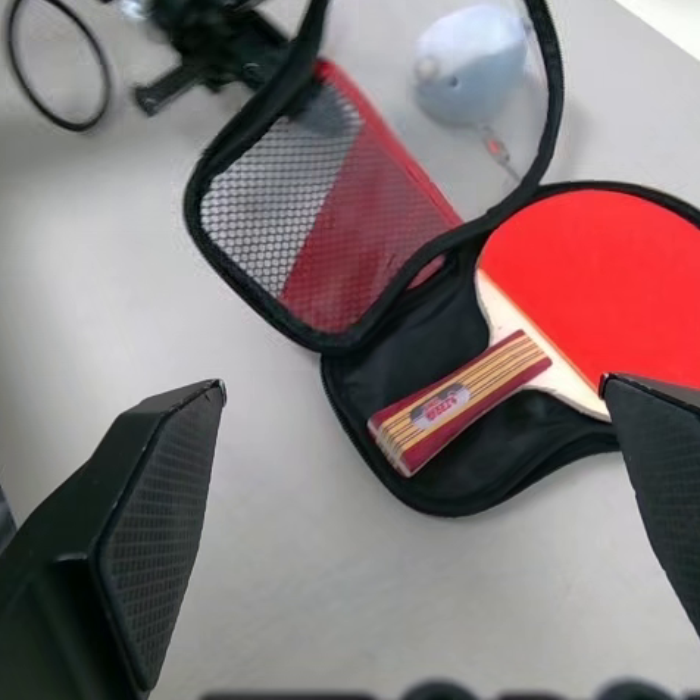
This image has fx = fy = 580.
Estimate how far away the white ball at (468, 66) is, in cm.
38.3
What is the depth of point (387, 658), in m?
0.238
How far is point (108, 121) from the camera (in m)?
0.364
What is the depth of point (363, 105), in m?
0.318
